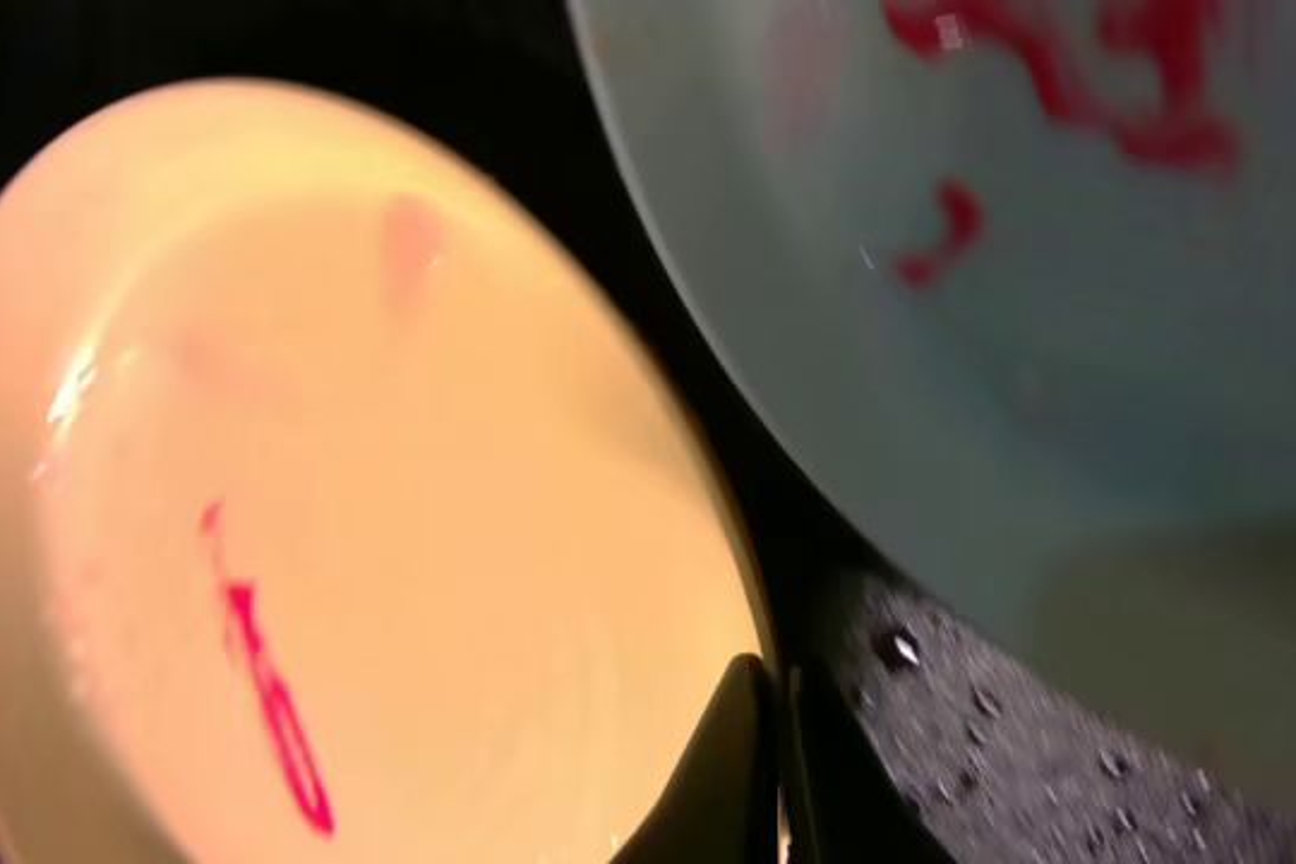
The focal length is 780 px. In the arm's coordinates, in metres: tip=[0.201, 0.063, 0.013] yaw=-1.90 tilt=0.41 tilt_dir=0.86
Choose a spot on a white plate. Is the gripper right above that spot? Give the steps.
White plate: pixel (1203, 368)
Where the gripper would land: (814, 625)
Error right in the image ≈ 0.045 m
Error up in the image ≈ 0.043 m
Image right, in the arm's axes = (cos(yaw), sin(yaw)) = (cos(-1.90), sin(-1.90)) = (-0.323, -0.946)
Image up, in the arm's axes = (-sin(yaw), cos(yaw)) = (0.946, -0.323)
Move = error right × image right + error up × image up = 0.045 × (-0.323, -0.946) + 0.043 × (0.946, -0.323) = (0.026, -0.056) m
New position = tip + move = (0.201, 0.063) + (0.026, -0.056) = (0.227, 0.007) m
Length of the move = √(0.026² + (-0.056)²) = 0.062 m
Lined up (within 0.02 m)? 0.062 ≥ 0.02, so no
